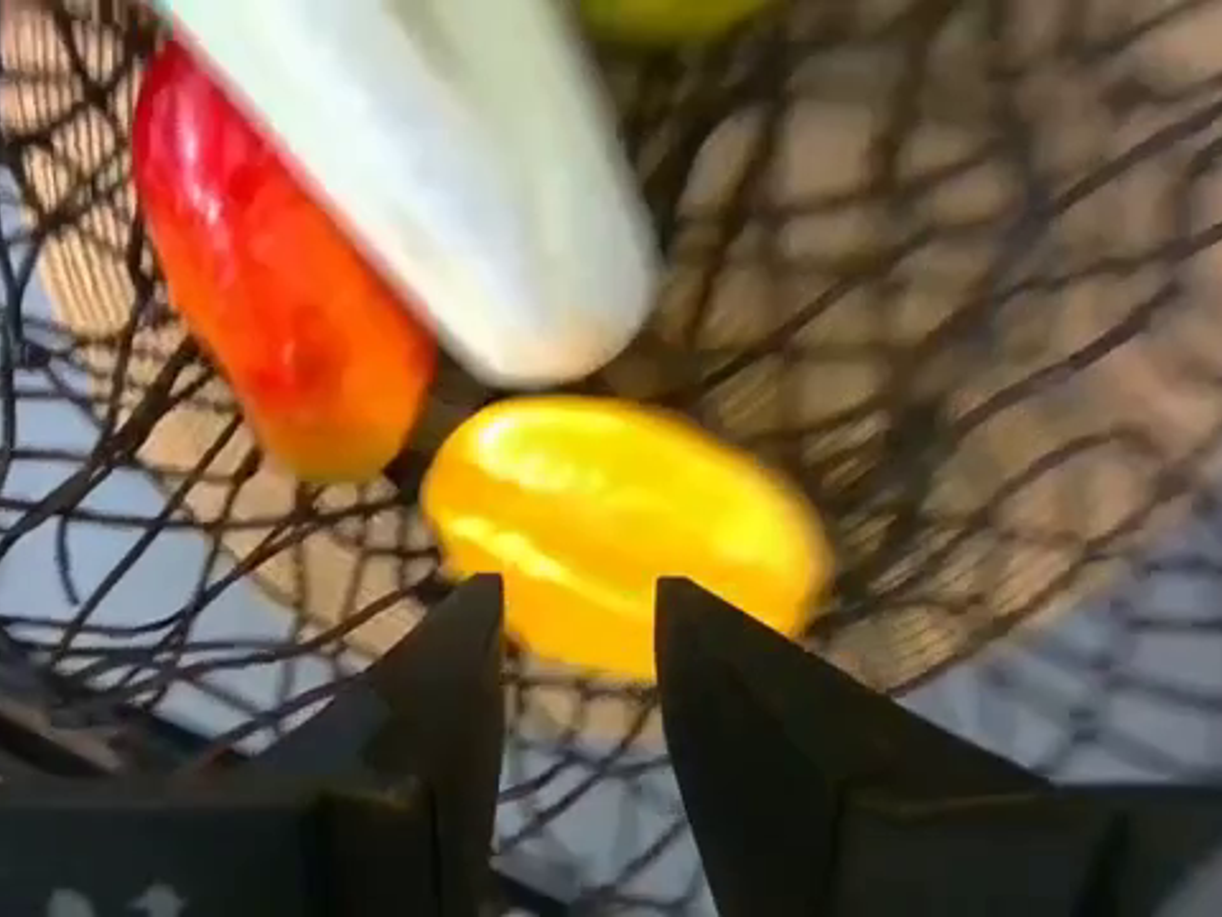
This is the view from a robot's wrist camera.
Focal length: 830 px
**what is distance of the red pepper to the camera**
190 mm

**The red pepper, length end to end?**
95 mm

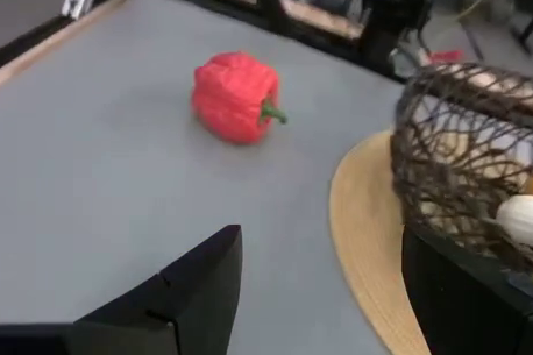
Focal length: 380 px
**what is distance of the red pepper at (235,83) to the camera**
328 mm

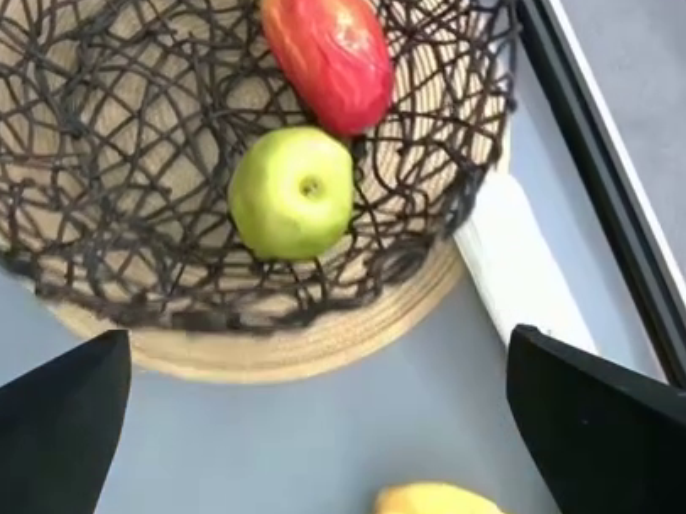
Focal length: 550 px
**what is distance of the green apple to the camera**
290 mm

